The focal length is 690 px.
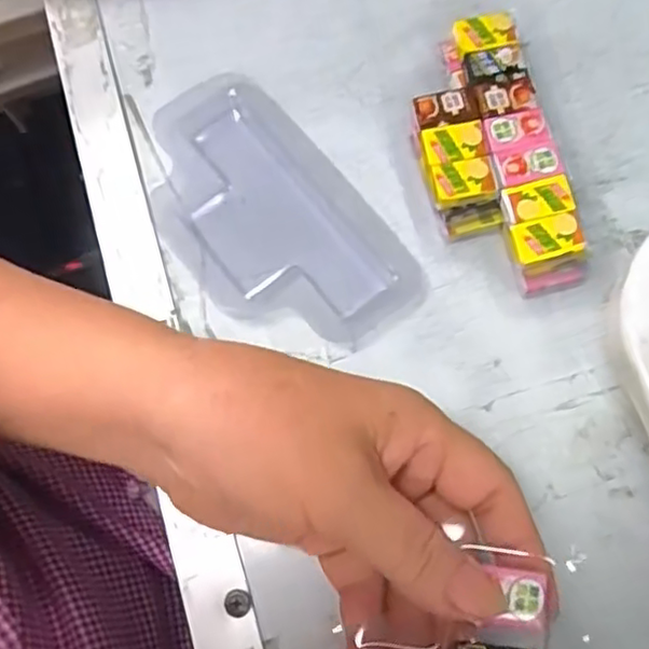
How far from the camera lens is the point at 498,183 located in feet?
0.912

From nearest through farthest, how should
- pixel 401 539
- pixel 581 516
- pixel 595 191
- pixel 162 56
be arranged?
pixel 401 539 < pixel 581 516 < pixel 595 191 < pixel 162 56

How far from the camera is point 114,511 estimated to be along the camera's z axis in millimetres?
308

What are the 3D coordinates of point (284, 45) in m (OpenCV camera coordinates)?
(-0.019, -0.132, 0.341)

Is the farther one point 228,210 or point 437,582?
point 228,210

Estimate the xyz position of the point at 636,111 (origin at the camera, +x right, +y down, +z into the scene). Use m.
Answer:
(0.143, -0.097, 0.316)

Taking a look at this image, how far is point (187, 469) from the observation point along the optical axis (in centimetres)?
20.3

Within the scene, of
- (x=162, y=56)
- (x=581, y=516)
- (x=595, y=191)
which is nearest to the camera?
(x=581, y=516)

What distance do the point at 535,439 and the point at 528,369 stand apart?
0.029 m

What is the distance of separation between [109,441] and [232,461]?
0.049 metres

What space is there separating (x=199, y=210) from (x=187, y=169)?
0.020 metres

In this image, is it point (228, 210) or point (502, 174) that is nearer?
point (502, 174)

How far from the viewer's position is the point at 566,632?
24.8 centimetres

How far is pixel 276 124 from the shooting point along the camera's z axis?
1.073ft

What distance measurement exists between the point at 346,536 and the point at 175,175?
0.623 ft

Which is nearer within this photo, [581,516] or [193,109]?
[581,516]

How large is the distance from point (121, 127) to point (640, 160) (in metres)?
0.237

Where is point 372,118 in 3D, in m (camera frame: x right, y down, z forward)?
(0.022, -0.095, 0.324)

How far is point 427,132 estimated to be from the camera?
286mm

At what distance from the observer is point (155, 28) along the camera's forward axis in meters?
0.348

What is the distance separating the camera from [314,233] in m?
0.305

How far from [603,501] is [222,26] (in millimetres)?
278

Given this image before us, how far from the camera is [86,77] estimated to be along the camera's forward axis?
1.110 feet
